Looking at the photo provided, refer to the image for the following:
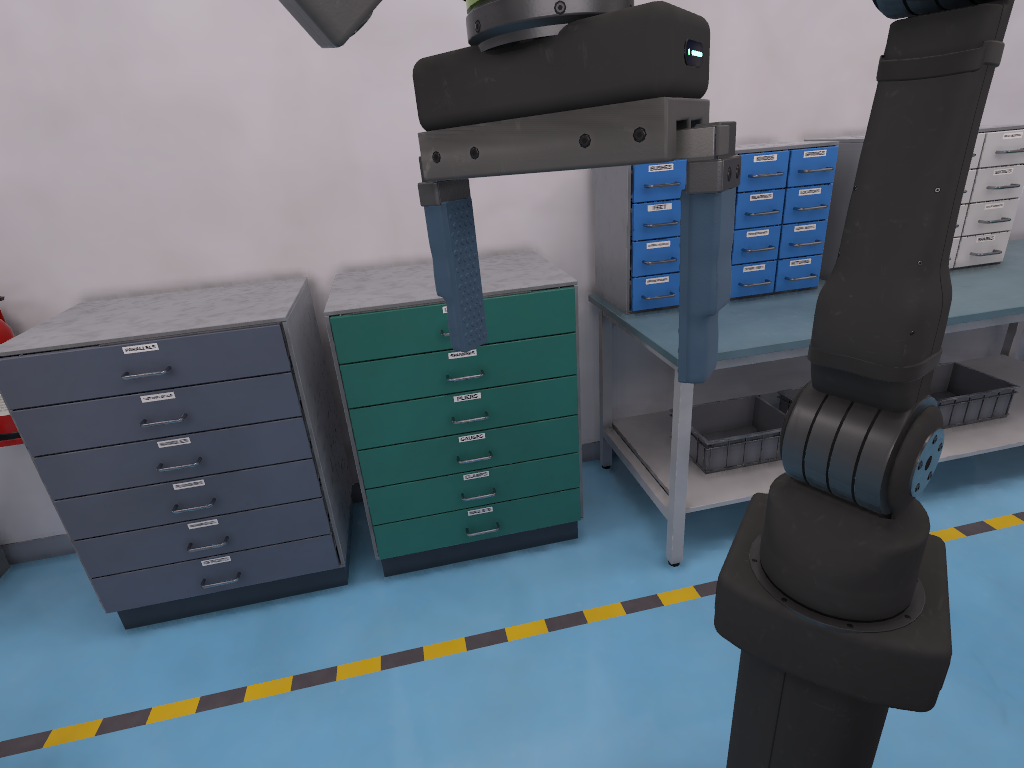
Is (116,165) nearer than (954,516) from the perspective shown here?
Yes

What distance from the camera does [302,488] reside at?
5.440ft

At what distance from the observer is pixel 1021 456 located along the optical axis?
2.279m

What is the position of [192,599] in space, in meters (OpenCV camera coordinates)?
(-1.002, 0.676, 1.777)

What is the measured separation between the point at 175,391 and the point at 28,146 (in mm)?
896

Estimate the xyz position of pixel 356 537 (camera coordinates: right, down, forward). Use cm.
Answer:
(-57.8, 57.1, 210.6)

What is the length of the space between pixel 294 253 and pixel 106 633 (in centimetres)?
133.2

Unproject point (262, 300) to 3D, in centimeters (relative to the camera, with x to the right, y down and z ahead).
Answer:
(-73.3, -24.5, 166.4)

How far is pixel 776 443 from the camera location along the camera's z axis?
76.87 inches

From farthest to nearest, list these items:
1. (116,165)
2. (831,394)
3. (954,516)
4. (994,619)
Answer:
1. (954,516)
2. (116,165)
3. (994,619)
4. (831,394)

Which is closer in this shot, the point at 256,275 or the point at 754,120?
the point at 256,275

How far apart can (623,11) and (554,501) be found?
5.790 ft

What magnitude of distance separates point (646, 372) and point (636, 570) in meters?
0.854

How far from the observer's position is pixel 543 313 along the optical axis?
1609 mm

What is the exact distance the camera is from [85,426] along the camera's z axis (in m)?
1.462

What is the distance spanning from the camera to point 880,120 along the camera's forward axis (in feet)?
1.506

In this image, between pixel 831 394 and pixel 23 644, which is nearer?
pixel 831 394

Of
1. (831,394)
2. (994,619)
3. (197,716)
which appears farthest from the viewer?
(994,619)

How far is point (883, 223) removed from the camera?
46.5 centimetres

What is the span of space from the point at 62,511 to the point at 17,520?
78.4cm

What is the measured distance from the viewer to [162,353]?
4.702 ft

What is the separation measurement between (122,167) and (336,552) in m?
1.339

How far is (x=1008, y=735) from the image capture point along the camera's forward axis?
50.68 inches
